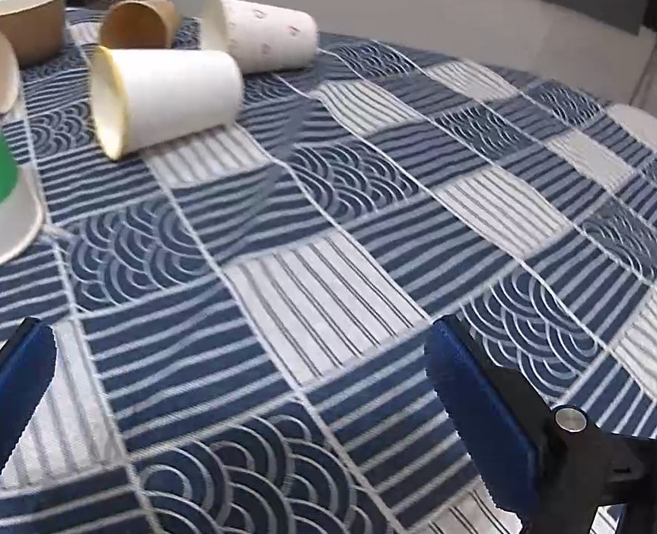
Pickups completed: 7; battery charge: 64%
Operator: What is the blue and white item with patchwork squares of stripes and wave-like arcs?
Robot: A tablecloth
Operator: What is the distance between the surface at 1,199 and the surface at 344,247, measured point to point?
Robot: My estimate is 18.3 cm.
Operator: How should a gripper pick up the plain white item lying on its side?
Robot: Grip it gently around its sides so the thin wall doesn't get crushed.
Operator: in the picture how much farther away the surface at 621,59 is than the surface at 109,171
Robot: The surface at 621,59 is 56.7 cm farther back.
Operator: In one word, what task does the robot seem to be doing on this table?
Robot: Tidying
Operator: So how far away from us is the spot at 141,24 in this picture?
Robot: It's 36.3 cm away.
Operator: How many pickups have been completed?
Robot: 7 pickups
